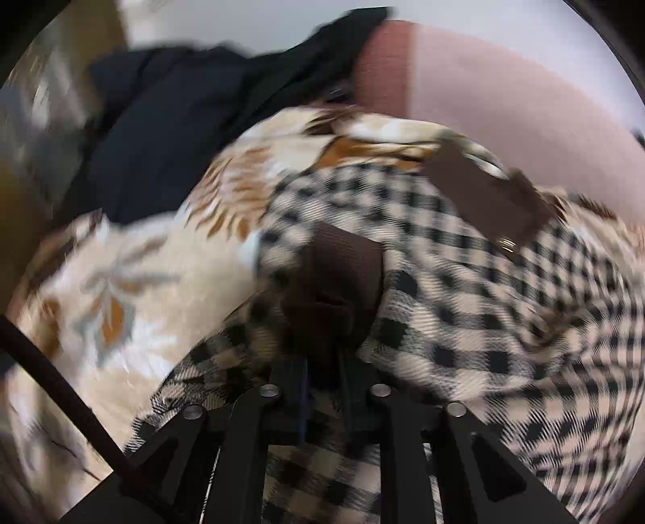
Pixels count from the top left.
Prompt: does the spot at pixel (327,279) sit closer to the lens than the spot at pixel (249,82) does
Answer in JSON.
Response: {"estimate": true}

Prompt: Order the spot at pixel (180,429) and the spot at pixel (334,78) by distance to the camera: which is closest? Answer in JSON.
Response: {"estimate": "spot at pixel (180,429)"}

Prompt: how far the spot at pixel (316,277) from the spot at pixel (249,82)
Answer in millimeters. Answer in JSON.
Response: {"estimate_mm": 285}

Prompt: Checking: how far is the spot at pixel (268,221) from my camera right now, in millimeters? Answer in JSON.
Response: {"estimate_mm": 198}

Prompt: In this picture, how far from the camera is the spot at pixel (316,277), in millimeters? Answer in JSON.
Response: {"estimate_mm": 137}

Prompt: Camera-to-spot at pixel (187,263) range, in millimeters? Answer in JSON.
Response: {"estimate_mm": 190}

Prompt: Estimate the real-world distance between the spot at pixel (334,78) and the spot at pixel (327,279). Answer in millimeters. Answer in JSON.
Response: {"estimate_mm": 346}

